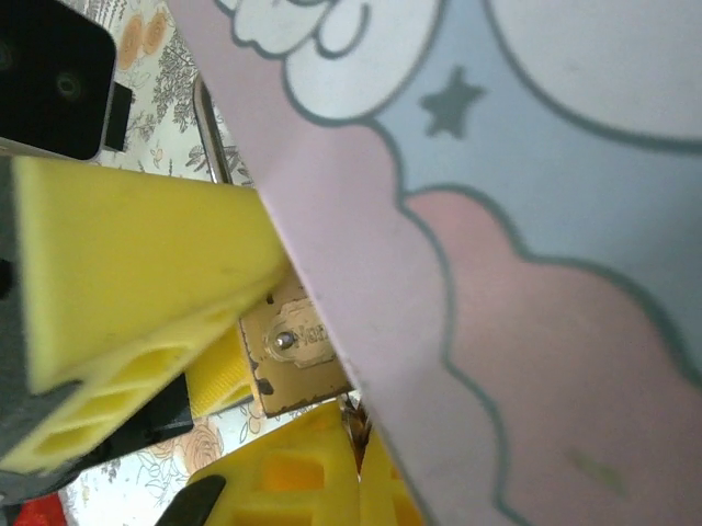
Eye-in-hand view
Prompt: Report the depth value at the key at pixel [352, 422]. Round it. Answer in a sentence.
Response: As far as I can tell, the key at pixel [352, 422] is 8 cm from the camera.

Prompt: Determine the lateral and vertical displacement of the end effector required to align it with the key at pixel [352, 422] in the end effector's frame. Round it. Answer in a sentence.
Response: The alignment correction needed for the key at pixel [352, 422] in the tool frame is 0 cm left and 1 cm up.

